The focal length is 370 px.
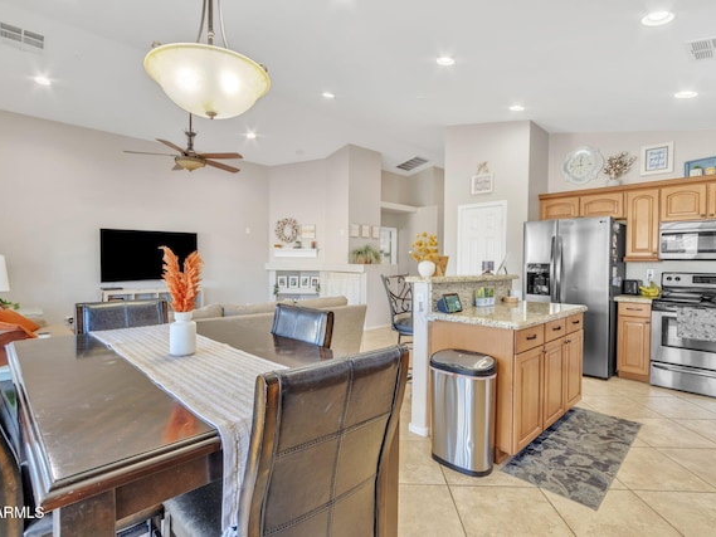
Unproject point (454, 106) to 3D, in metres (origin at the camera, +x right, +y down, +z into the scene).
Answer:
(1.17, -1.96, 4.49)

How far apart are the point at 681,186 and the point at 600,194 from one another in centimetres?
73

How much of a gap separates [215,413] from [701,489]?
8.82ft

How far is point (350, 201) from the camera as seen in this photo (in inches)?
272

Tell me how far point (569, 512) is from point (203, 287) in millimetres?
6376

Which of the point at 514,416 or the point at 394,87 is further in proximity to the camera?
the point at 394,87

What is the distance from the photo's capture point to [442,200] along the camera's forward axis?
8736 mm

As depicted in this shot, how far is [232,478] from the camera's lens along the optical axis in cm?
90

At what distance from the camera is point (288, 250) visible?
7.65 metres

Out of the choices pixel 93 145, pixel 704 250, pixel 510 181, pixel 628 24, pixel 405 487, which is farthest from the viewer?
pixel 93 145

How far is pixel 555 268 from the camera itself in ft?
14.0

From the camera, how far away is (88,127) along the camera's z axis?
5655 mm

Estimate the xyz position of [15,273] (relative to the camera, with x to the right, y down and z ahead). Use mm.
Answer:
(-4704, 68, 5078)

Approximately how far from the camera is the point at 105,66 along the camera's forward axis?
4.27m

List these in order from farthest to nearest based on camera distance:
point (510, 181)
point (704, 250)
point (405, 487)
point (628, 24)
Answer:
point (510, 181)
point (704, 250)
point (628, 24)
point (405, 487)

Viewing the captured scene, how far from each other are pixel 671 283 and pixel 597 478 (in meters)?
2.87

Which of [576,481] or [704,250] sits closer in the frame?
[576,481]

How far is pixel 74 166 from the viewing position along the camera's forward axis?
5564 millimetres

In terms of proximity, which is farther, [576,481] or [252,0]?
[252,0]

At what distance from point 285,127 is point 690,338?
5.93m

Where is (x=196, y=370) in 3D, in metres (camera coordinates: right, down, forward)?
(-0.60, 0.38, 1.38)

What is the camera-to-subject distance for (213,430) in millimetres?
921

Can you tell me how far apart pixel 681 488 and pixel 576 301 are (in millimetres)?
2321
